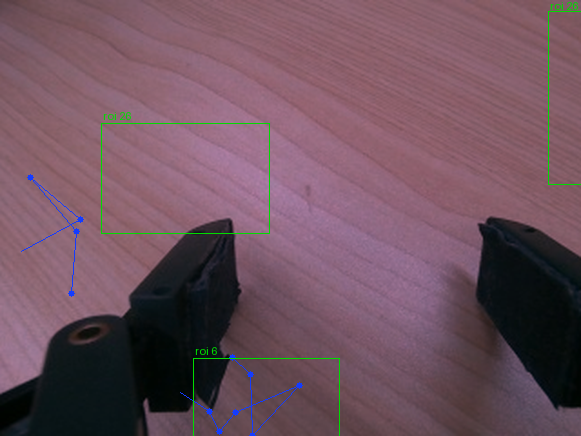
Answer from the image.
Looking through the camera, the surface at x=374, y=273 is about 108 mm away.
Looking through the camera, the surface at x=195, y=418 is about 93 mm away.
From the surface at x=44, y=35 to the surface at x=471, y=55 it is 176 mm.
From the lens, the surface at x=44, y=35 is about 172 mm away.
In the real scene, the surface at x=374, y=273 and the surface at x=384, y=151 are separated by 44 mm, point to point.
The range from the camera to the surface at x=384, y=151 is 130 mm.
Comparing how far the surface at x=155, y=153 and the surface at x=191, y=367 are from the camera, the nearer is the surface at x=191, y=367.
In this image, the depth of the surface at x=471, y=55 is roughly 152 mm.
